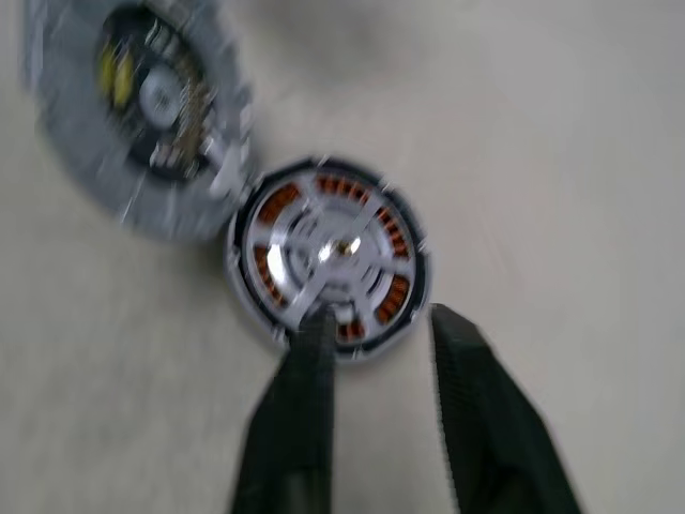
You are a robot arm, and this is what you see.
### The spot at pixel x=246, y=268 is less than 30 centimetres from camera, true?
Yes

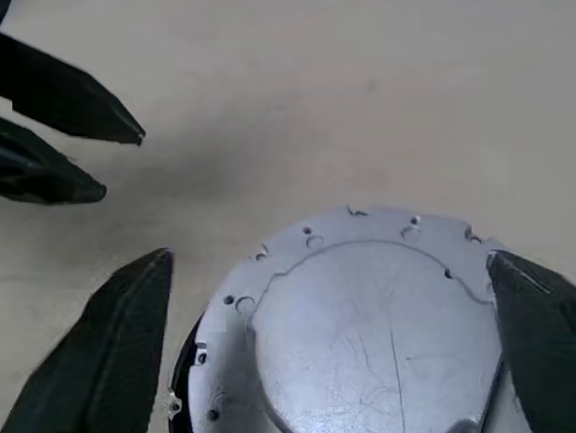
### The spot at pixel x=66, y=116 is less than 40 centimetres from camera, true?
Yes

